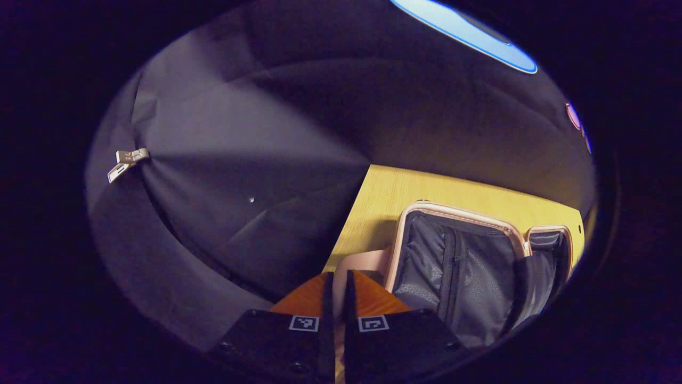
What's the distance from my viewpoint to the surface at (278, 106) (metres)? 0.261 m
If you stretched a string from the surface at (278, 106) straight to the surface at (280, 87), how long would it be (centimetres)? 4.3 cm
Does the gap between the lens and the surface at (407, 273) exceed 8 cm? Yep
